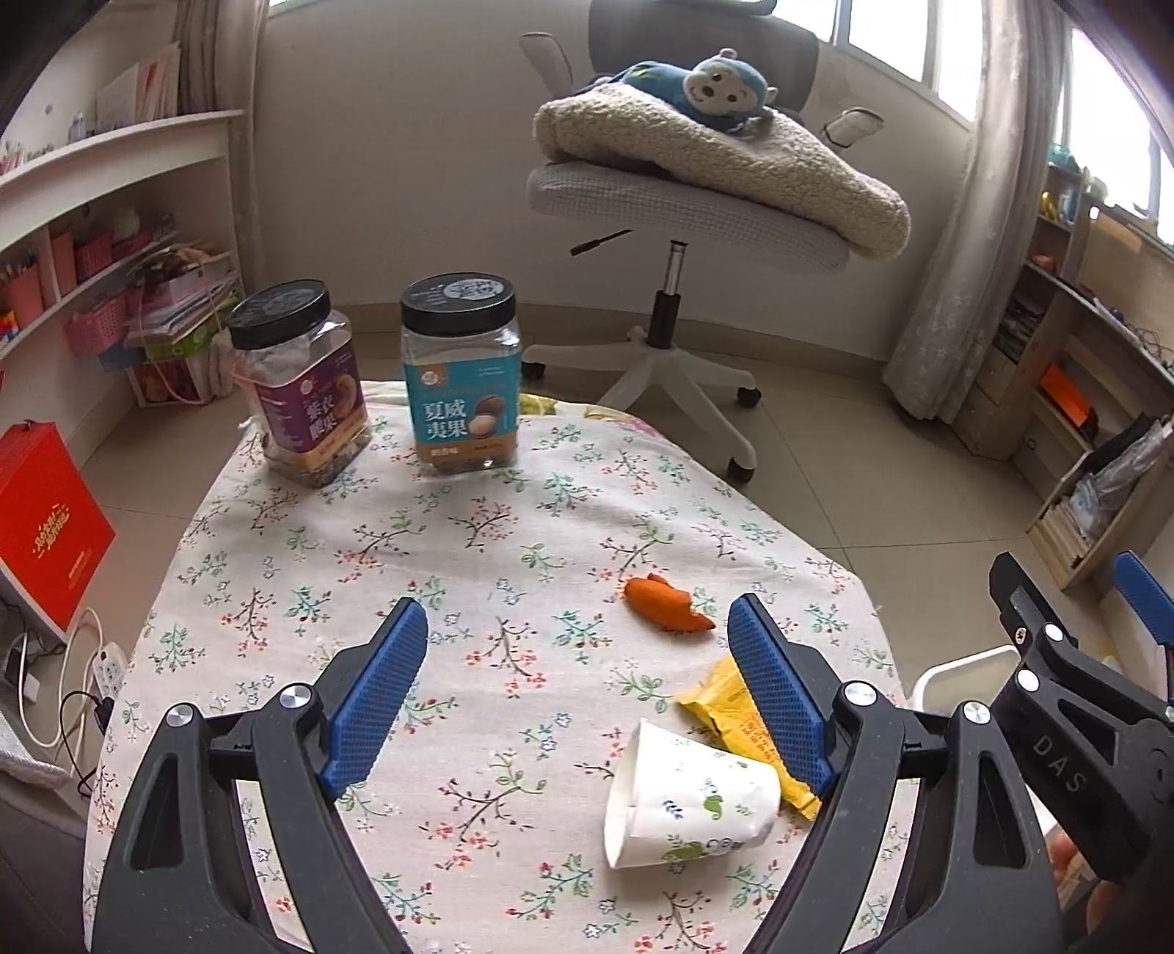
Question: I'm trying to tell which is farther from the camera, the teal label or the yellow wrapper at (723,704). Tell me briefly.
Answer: the teal label

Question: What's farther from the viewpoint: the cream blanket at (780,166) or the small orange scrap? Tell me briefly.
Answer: Probably the cream blanket.

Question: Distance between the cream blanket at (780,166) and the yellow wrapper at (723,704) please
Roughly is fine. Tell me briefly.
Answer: About 59 centimeters.

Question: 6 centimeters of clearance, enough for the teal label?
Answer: No

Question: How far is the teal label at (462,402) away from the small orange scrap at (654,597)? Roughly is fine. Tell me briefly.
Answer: Straight line: 21 centimeters.

